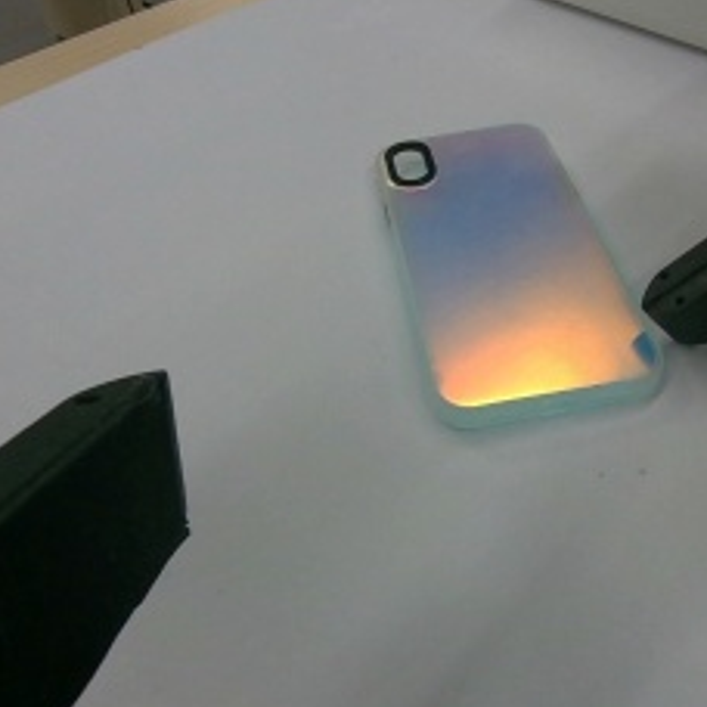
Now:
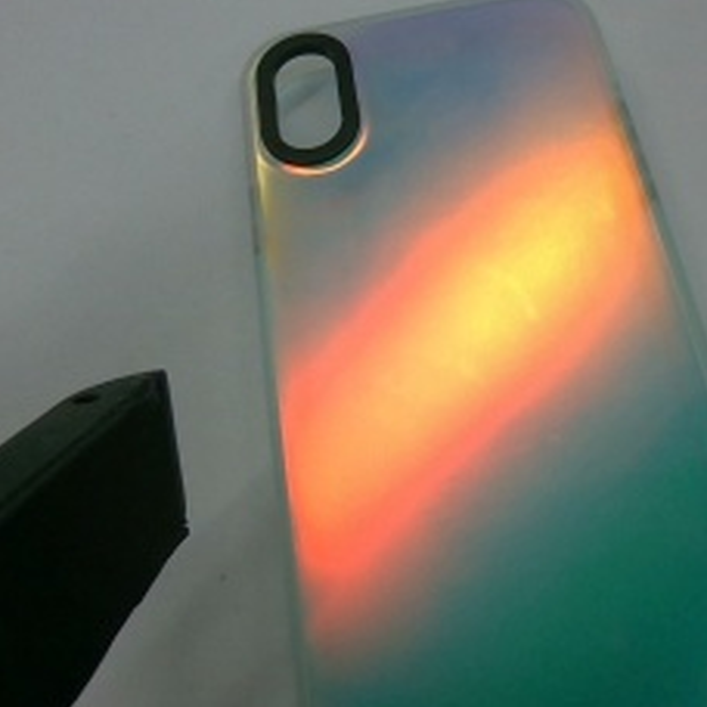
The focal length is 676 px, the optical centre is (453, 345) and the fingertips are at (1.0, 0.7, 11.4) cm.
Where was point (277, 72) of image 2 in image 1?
[395, 156]
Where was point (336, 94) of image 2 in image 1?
[424, 163]
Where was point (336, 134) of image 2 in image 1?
[424, 175]
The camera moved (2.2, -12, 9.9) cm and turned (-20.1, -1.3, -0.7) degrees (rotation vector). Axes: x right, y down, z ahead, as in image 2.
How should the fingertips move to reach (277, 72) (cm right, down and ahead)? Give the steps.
Match in image 1: (395, 156)
Lens distortion: small
With the camera's turn undone = (395, 156) rotated by (20.1, 1.3, 0.7) degrees = (406, -141)
Disparity in y = -141 - 72 = -213 px
Pixels from centre = -141 - 345 = -486 px
Depth = (focal length · move down - pixels from centre · move ahead) / disparity = (676 · (-12) - (-486) · 9.9) / (-213) = (-8112 - (-4811.4)) / (-213) = -3300.6 / (-213) = 15.5 cm
Right of the camera = (x - centre x) · depth / focal length = (277 - 453) · 15.5 / 676 = -4.0 cm
Down from the camera = (y - centre y) · depth / focal length = (72 - 345) · 15.5 / 676 = -6.3 cm
Offset = (right, down, depth) - fingertips = (-4.0, -6.3, 15.5) - (1.0, 0.7, 11.4) = (-5.0, -7.0, 4.1) cm
Would closing now pinch that exact spot? no
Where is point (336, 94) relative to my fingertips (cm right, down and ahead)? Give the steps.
Match in image 1: (424, 163)
Lens distortion: small
With the camera's turn undone = (424, 163) rotated by (20.1, 1.3, 0.7) degrees = (440, -131)
Disparity in y = -131 - 94 = -225 px
Pixels from centre = -131 - 345 = -476 px
Depth = (focal length · move down - pixels from centre · move ahead) / disparity = (676 · (-12) - (-476) · 9.9) / (-225) = (-8112 - (-4712.4)) / (-225) = -3399.6 / (-225) = 15.1 cm
Right of the camera = (x - centre x) · depth / focal length = (336 - 453) · 15.1 / 676 = -2.6 cm
Down from the camera = (y - centre y) · depth / focal length = (94 - 345) · 15.1 / 676 = -5.6 cm
Offset = (right, down, depth) - fingertips = (-2.6, -5.6, 15.1) - (1.0, 0.7, 11.4) = (-3.6, -6.3, 3.7) cm
Would closing now pinch that exact spot? no
